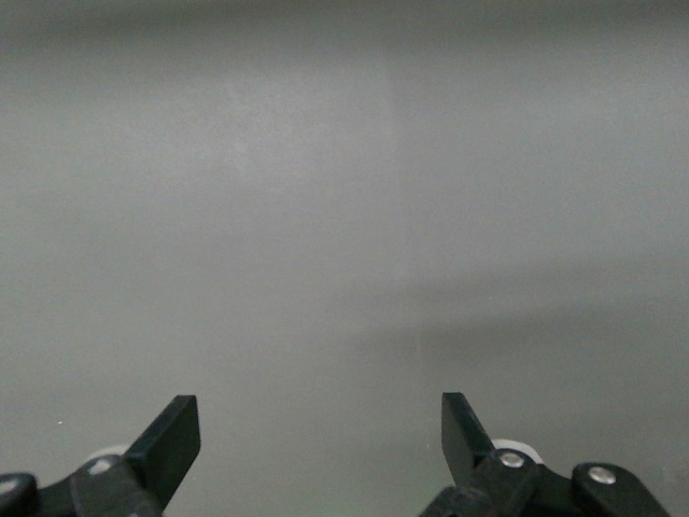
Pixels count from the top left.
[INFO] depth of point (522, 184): 56.9 cm
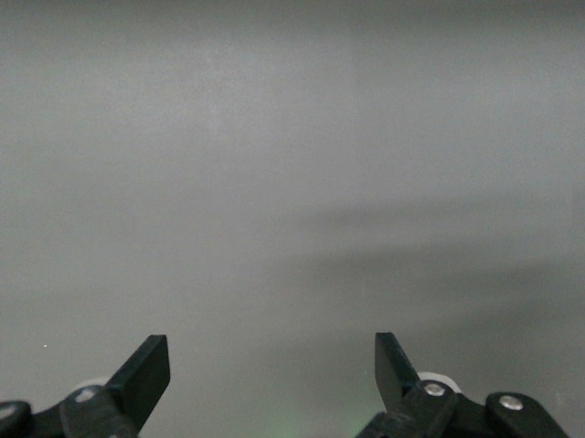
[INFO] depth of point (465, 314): 61.4 cm
